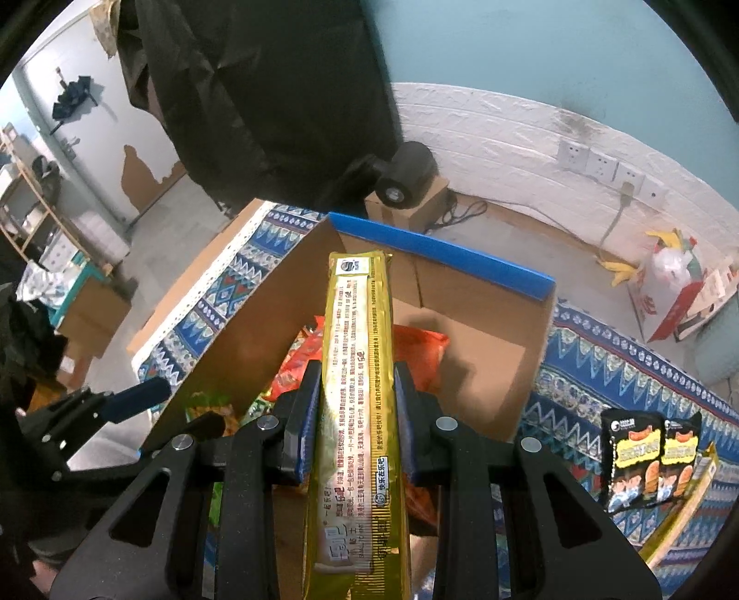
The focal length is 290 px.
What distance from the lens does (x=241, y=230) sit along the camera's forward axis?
48.4 cm

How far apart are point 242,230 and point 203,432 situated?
0.429m

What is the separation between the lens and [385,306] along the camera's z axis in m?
0.129

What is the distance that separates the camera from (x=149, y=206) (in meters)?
1.808

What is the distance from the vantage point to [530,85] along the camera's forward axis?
443mm

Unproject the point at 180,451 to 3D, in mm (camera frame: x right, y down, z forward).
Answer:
(-51, 44, 61)

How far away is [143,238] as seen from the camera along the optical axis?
1.500 metres

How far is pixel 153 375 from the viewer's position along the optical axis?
0.346 meters

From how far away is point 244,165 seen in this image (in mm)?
570

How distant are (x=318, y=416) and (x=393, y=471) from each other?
3.3cm

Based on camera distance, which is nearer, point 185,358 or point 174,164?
point 185,358

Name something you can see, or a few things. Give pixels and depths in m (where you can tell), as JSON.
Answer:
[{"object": "patterned cloth", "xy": [624, 369]}, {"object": "gold pack", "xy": [358, 388], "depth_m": 0.103}]

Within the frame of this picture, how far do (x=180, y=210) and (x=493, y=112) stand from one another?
1785mm

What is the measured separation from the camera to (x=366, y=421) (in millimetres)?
94

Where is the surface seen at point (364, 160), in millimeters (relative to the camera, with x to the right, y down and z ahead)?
(19, -400, 757)

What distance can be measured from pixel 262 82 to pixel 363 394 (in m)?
0.603

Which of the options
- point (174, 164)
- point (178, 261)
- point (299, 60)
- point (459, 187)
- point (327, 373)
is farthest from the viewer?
point (174, 164)

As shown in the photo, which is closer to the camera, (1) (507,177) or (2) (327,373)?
(2) (327,373)
